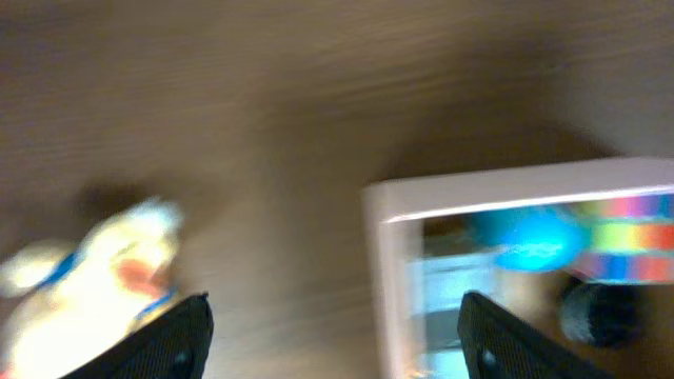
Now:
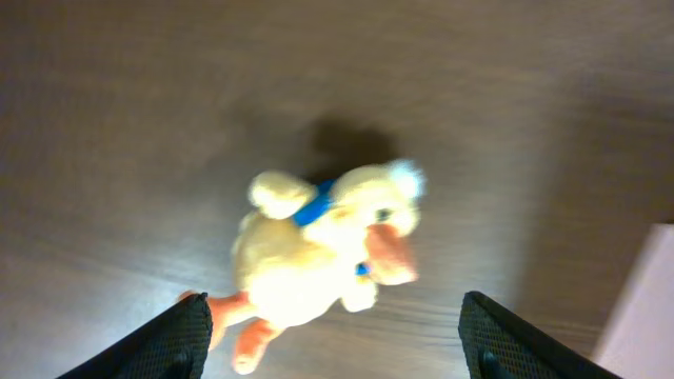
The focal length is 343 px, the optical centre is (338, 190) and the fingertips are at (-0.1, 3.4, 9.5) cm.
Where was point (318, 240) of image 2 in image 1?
[71, 292]
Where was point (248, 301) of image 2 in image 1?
[13, 369]
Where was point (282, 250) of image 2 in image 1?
[41, 311]
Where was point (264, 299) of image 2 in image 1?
[30, 361]
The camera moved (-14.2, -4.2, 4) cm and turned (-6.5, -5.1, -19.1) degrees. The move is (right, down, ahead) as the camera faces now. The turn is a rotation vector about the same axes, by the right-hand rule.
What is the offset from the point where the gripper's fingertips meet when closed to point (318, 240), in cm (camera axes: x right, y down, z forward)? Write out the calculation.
In image 1: (71, 292)
Lens distortion: small
Without the rotation = (71, 292) rotated by (6.5, 5.1, 19.1) degrees = (109, 166)
Disparity in x = 109 - 318 = -209 px
Pixels from centre = 109 - 338 = -229 px
Depth = (focal length × move right - pixels from centre × move ahead) / disparity = (343 × (-14.2) - (-229) × 4) / (-209) = (-4870.6 - (-916)) / (-209) = -3954.6 / (-209) = 18.9 cm
Right of the camera = (x - centre x) × depth / focal length = (318 - 338) × 18.9 / 343 = -1.1 cm
Down from the camera = (y - centre y) × depth / focal length = (240 - 190) × 18.9 / 343 = 2.8 cm
From the fingertips = (right, down, depth) - fingertips = (-1.1, 2.8, 18.9) - (-0.1, 3.4, 9.5) = (-1.0, -0.6, 9.4) cm
Would the fingertips close on that exact spot? no
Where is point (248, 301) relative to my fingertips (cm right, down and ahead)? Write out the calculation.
In image 1: (13, 369)
Lens distortion: small
Without the rotation = (13, 369) rotated by (6.5, 5.1, 19.1) degrees = (46, 214)
Disparity in x = 46 - 248 = -202 px
Pixels from centre = 46 - 338 = -292 px
Depth = (focal length × move right - pixels from centre × move ahead) / disparity = (343 × (-14.2) - (-292) × 4) / (-202) = (-4870.6 - (-1168)) / (-202) = -3702.6 / (-202) = 18.3 cm
Right of the camera = (x - centre x) × depth / focal length = (248 - 338) × 18.3 / 343 = -4.8 cm
Down from the camera = (y - centre y) × depth / focal length = (301 - 190) × 18.3 / 343 = 5.9 cm
From the fingertips = (right, down, depth) - fingertips = (-4.8, 5.9, 18.3) - (-0.1, 3.4, 9.5) = (-4.7, 2.5, 8.8) cm
Would the fingertips close on that exact spot? no
